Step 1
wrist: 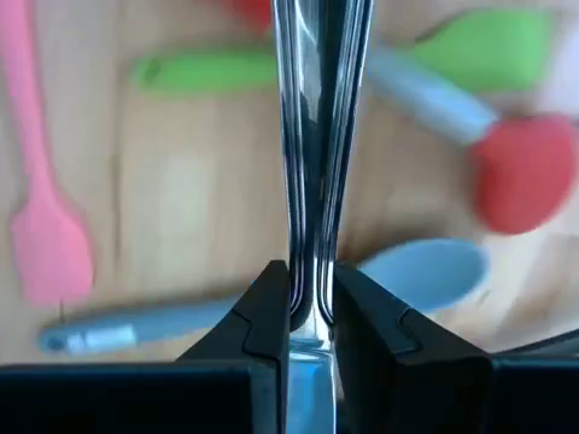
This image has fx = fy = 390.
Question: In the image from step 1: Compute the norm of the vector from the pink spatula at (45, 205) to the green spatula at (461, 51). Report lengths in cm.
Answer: 23.4 cm or so.

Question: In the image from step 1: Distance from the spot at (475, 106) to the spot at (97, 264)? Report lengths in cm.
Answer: Just about 23.0 cm.

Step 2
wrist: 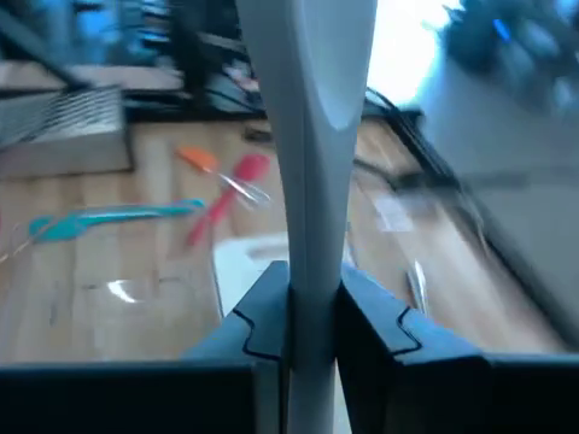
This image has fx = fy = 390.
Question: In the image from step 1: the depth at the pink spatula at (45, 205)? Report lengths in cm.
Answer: 20.4 cm.

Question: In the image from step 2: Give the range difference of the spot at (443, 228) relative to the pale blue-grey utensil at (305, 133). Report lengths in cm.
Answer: The spot at (443, 228) is farther by 50.9 cm.

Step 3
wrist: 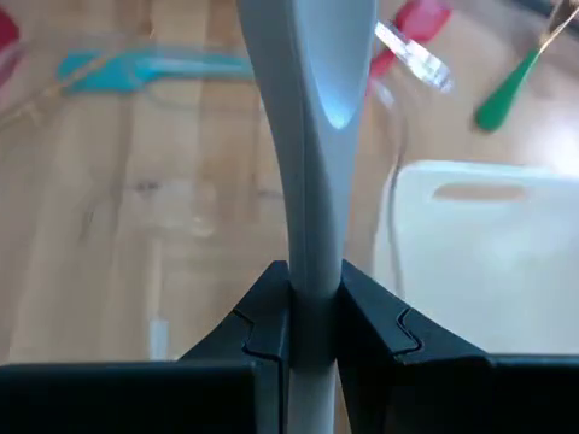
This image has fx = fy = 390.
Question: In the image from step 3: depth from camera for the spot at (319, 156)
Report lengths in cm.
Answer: Approximately 8.1 cm.

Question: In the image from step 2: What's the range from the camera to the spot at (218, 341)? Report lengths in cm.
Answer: The spot at (218, 341) sits about 6.3 cm away.

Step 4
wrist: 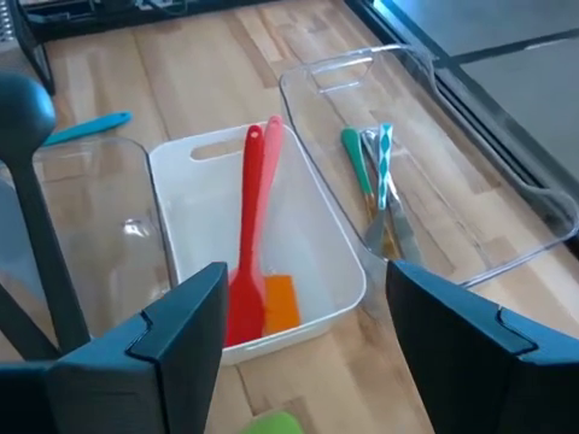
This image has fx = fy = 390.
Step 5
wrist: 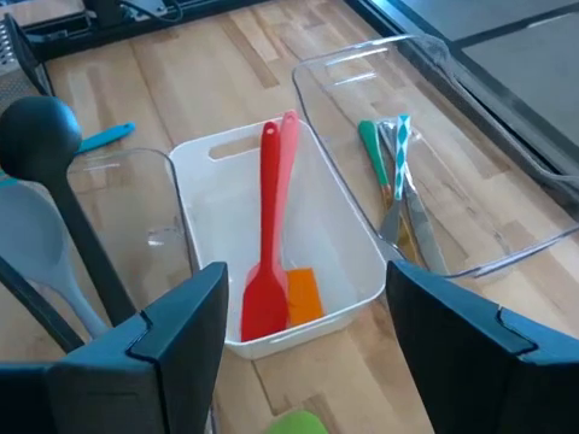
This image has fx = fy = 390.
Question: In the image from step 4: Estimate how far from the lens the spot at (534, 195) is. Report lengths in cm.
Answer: About 44.5 cm from the camera.

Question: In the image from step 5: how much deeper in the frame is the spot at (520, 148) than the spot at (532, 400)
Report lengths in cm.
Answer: Something like 39.8 cm.

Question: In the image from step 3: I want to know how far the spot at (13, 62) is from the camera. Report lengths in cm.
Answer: About 26.4 cm from the camera.

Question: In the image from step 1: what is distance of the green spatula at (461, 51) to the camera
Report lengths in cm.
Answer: The depth is 20.5 cm.

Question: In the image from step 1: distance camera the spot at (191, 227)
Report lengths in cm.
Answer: It's about 22.3 cm away.

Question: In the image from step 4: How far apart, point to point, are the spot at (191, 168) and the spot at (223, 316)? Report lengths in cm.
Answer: Around 30.8 cm, point to point.

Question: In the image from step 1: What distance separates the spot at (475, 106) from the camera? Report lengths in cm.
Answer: The depth is 21.5 cm.

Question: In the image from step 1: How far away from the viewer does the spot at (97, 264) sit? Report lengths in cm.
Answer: It's roughly 22.3 cm from the lens.

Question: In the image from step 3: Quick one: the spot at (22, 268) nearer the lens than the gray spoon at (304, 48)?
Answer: No.

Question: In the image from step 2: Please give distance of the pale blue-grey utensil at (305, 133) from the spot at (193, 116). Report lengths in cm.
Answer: 61.6 cm or so.

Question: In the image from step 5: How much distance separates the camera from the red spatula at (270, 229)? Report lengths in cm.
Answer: It's roughly 35.3 cm from the lens.

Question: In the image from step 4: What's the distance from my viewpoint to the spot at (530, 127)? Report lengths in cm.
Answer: I'd estimate 180.1 cm.

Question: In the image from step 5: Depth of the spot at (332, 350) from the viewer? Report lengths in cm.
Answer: That's 34.1 cm.

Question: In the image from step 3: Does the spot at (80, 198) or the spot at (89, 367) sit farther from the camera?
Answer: I'd go with the spot at (80, 198).

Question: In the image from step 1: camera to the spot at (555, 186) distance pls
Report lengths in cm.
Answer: It's roughly 23.0 cm from the lens.

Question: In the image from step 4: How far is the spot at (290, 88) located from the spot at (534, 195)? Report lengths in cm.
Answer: My estimate is 32.5 cm.

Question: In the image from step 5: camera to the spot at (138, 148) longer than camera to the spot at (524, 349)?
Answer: Yes.

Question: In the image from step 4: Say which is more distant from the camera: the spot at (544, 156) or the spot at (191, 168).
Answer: The spot at (544, 156), I'd say.

